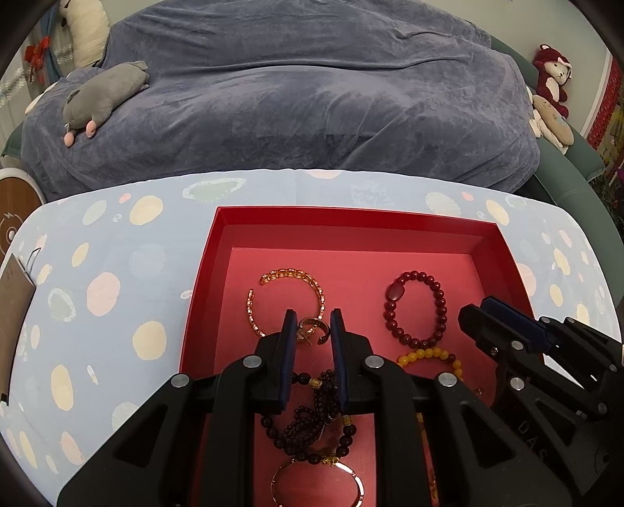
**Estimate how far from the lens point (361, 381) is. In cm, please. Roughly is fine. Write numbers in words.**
seven centimetres

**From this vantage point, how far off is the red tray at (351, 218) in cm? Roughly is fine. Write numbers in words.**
eighteen centimetres

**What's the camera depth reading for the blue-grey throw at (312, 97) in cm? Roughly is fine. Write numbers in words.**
fifty-six centimetres

